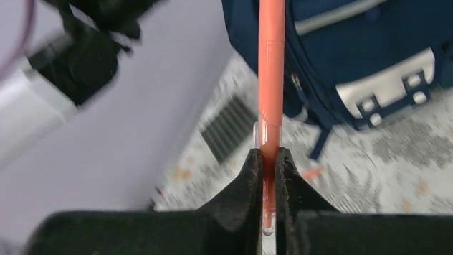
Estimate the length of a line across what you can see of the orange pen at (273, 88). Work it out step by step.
Actual size ≈ 1.1 cm
Opposite edges: (259, 88), (283, 89)
Size in pixels = √((283 - 259)² + (89 - 88)²) = 24 px
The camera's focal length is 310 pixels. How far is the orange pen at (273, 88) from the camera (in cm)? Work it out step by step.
Depth = focal length × actual size / size in pixels = 310 × 1.1 / 24 = 14.2 cm
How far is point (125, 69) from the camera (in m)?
0.72
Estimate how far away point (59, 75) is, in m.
0.29
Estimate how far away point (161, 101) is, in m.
0.80
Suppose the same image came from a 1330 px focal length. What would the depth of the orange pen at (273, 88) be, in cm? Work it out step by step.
Depth = focal length × actual size / size in pixels = 1330 × 1.1 / 24 = 61.0 cm
